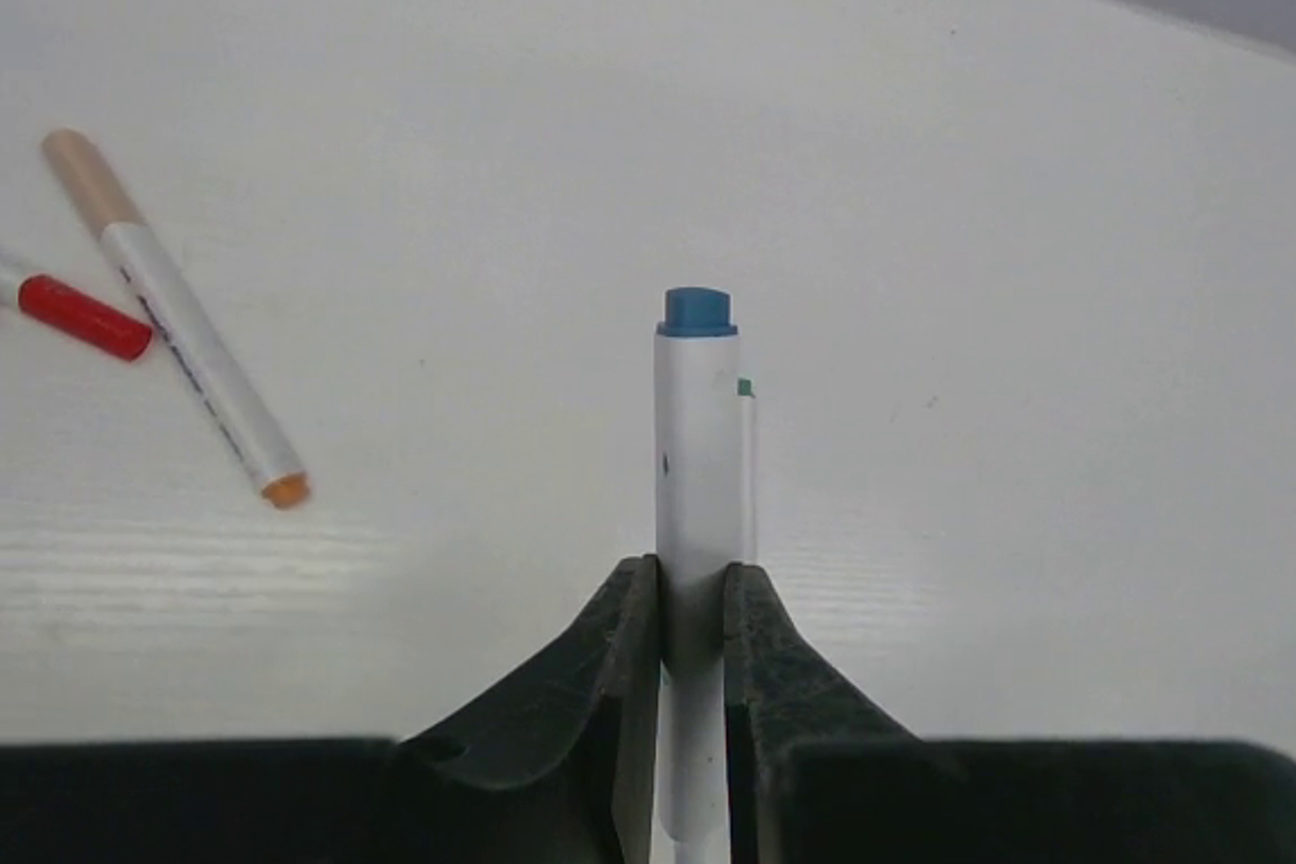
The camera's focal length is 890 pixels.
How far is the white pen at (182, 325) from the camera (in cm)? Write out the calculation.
True span ≈ 12.3 cm
Edges: (58, 131), (296, 502)
Span in pixels = √((296 − 58)² + (502 − 131)²) = 441 px
Distance = focal length × true span ÷ span in pixels = 890 × 12.3 ÷ 441 = 24.8 cm
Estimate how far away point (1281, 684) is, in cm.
36.9
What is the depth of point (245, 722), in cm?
25.2
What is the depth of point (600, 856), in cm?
6.0
